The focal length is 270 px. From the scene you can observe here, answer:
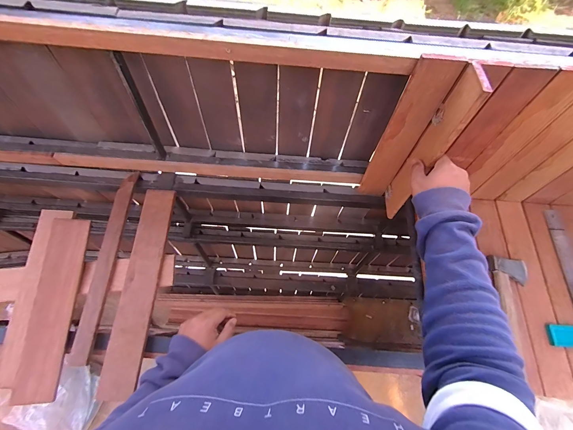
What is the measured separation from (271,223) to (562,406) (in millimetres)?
1504

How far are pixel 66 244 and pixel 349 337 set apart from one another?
1.197 metres

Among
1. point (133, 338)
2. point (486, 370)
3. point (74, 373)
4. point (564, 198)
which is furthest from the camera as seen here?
point (74, 373)

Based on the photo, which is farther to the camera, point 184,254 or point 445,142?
point 184,254

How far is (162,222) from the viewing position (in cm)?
58.9

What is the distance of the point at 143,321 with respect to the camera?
51.2cm

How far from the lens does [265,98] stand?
525 mm

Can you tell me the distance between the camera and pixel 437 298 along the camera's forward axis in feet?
1.255

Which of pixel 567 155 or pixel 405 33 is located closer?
pixel 405 33

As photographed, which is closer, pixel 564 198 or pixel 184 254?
pixel 564 198

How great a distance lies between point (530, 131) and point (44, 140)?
1011 mm

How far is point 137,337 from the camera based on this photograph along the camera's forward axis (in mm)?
499

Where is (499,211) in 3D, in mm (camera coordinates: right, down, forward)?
(508, -8, 644)

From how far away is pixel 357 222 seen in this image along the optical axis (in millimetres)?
843

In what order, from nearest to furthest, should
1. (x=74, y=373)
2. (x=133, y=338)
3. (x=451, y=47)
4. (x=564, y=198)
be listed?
(x=451, y=47) → (x=133, y=338) → (x=564, y=198) → (x=74, y=373)

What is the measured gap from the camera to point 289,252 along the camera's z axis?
3.531ft

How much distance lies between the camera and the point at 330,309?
50.72 inches

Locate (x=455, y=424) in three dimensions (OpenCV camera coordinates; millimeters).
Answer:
(167, 207, 266)

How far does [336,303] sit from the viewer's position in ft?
4.216

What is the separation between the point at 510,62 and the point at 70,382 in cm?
156.4

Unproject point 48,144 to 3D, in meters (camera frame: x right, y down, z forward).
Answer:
(-0.553, -0.165, 0.627)

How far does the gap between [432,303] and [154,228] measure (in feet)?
1.781

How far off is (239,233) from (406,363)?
1.843 feet
